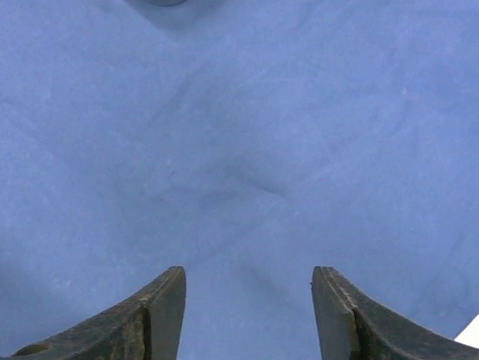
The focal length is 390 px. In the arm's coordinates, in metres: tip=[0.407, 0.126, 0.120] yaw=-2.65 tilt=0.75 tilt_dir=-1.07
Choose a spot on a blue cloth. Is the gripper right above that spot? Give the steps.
Blue cloth: pixel (248, 137)
Going straight down, the gripper lands at: (254, 235)
Gap right in the image: about -0.003 m
Gap up in the image: about 0.060 m
Image right, in the arm's axes = (cos(yaw), sin(yaw)) = (cos(-2.65), sin(-2.65)) = (-0.882, -0.472)
Image up, in the arm's axes = (-sin(yaw), cos(yaw)) = (0.472, -0.882)
Move = gap right * image right + gap up * image up = -0.003 * (-0.882, -0.472) + 0.060 * (0.472, -0.882) = (0.031, -0.052) m
Target = tip + move = (0.407, 0.126) + (0.031, -0.052) = (0.438, 0.074) m
Length of the move = sqrt(0.031^2 + (-0.052)^2) = 0.061 m
Lined up (within 0.02 m)? 0.061 >= 0.02, so no
